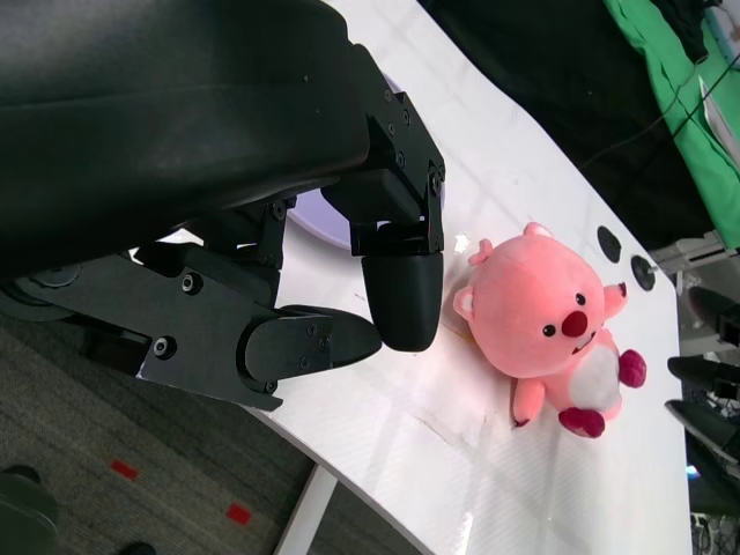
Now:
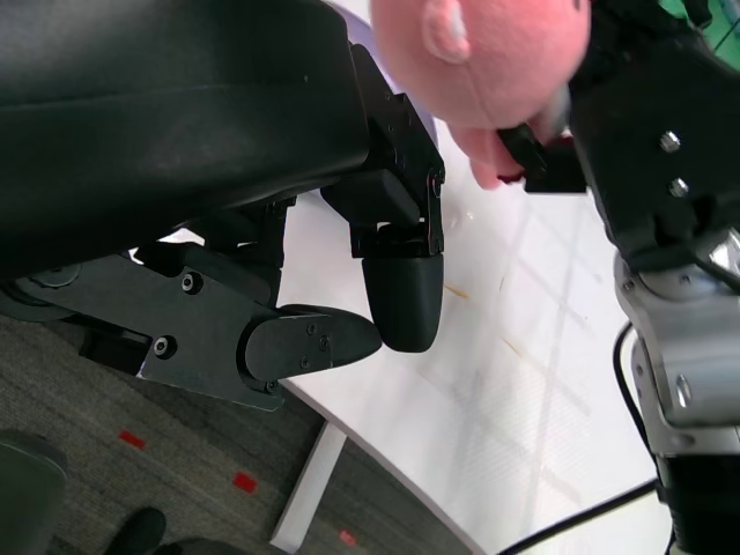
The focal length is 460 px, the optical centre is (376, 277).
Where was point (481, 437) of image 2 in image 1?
[489, 489]
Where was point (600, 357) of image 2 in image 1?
hidden
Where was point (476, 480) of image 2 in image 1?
[484, 535]
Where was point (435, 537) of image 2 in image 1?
out of view
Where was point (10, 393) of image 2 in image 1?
[0, 422]
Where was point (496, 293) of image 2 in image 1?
hidden
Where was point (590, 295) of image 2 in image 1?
hidden
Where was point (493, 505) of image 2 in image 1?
out of view
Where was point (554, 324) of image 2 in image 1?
hidden
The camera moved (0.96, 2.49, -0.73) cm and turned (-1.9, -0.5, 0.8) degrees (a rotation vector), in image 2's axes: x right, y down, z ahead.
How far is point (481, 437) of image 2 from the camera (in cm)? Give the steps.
Match in image 1: (489, 489)
Lens distortion: small
Without the rotation = (489, 489) rotated by (1.9, 0.5, -0.8) degrees = (494, 470)
Disparity in y = 470 - 437 = 33 px
Pixels from centre = 470 - 277 = 193 px
Depth = (focal length × move down - pixels from centre × move ahead) / disparity = (460 × 2.49 - 193 × (-0.73)) / 33 = (1145.4 - (-140.89)) / 33 = 1286.29 / 33 = 39.0 cm
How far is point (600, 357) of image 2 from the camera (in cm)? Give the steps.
Match in image 1: hidden, so can't triangulate
Depth ≈ 54.5 cm
